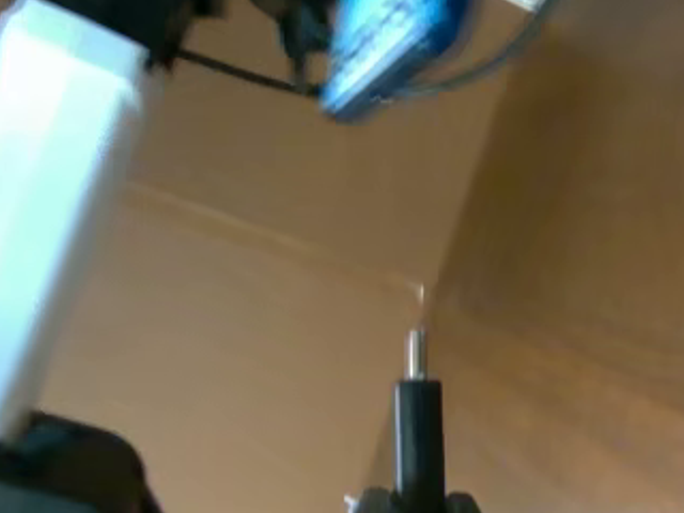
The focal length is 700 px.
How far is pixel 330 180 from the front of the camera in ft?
2.934

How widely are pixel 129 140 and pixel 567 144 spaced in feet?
1.661

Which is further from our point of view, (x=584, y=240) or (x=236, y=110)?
(x=236, y=110)

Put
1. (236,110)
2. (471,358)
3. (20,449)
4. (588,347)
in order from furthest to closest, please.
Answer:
(236,110) > (471,358) > (588,347) > (20,449)

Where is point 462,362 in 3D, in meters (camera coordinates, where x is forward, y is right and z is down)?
(0.752, 0.135, 0.117)

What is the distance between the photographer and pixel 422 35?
0.122m

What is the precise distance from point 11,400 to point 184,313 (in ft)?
1.927

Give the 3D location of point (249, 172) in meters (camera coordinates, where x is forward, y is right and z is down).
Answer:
(0.880, -0.110, -0.104)

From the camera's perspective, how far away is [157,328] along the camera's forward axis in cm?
87.9

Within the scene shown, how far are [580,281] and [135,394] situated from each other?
0.567 meters

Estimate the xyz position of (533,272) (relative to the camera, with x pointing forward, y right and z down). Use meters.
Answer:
(0.664, 0.189, 0.016)

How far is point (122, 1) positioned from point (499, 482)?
482 millimetres

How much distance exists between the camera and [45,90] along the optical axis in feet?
0.942

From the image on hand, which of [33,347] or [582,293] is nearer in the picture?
[33,347]

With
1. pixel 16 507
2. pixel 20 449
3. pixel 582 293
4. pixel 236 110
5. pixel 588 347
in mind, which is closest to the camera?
pixel 16 507

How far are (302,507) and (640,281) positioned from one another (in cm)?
60.0

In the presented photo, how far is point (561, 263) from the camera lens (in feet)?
2.028

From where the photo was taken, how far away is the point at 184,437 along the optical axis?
0.895m

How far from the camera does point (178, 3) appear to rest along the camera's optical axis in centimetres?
29.3

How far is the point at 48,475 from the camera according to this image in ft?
0.981

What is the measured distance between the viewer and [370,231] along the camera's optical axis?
0.907 meters

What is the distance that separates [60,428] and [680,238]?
0.398 meters

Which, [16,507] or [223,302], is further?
[223,302]
